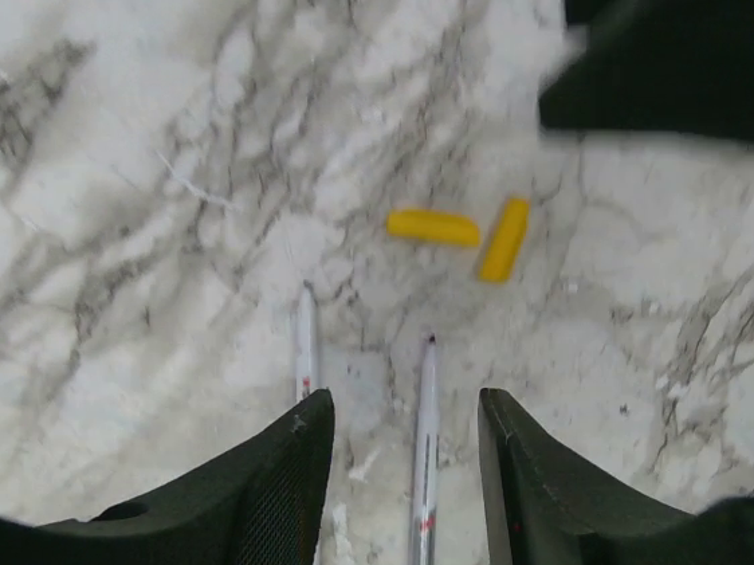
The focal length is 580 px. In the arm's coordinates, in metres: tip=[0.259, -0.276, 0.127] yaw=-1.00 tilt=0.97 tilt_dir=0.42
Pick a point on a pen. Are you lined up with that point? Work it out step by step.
Pen: at (423, 529)
Spot straight below the gripper: (360, 390)
Gap right in the picture ≈ 0.029 m
Gap up in the picture ≈ -0.061 m
Picture right, in the arm's axes = (cos(yaw), sin(yaw)) = (cos(-1.00), sin(-1.00)) = (0.540, -0.841)
Picture up, in the arm's axes = (-sin(yaw), cos(yaw)) = (0.841, 0.540)
Move = gap right × picture right + gap up × picture up = 0.029 × (0.540, -0.841) + (-0.061) × (0.841, 0.540) = (-0.036, -0.057) m
Target = tip + move = (0.259, -0.276) + (-0.036, -0.057) = (0.223, -0.333) m
Length of the move = √((-0.036)² + (-0.057)²) = 0.067 m
Lined up (within 0.02 m)? 0.067 ≥ 0.02, so no
